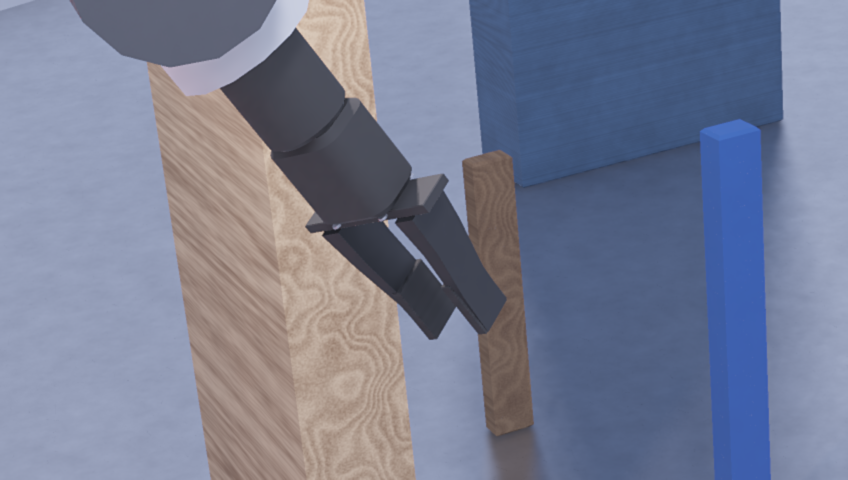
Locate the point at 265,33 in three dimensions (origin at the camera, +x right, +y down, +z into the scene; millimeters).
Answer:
(-74, -97, 938)

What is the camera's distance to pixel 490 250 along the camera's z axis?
2704mm

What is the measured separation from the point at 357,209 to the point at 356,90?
874mm

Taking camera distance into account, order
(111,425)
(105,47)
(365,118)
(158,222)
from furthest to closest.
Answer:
(105,47) → (158,222) → (111,425) → (365,118)

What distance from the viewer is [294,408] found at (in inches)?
77.01

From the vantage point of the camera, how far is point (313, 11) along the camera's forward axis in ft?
5.98

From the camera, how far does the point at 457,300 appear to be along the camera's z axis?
3.385 feet

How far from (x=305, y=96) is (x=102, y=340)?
232.3cm

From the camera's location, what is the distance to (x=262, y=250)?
192.5 cm

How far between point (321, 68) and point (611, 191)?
8.771ft

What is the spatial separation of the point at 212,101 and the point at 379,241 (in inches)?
36.68

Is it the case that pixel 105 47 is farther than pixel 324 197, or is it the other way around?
pixel 105 47

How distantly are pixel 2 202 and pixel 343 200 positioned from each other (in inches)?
116.89

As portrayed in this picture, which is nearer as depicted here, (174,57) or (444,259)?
(174,57)

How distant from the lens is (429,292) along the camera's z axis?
106.8 centimetres

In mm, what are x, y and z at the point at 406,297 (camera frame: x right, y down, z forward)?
(-9, 30, 1055)

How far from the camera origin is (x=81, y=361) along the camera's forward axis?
3.17 m

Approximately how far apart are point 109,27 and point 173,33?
0.096 ft

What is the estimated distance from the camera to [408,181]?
3.322 ft

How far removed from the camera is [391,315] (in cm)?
195.9

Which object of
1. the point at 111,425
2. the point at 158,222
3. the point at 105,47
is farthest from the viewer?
the point at 105,47

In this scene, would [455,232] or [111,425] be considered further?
[111,425]

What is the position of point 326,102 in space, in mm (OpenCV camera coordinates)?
(-48, -67, 977)
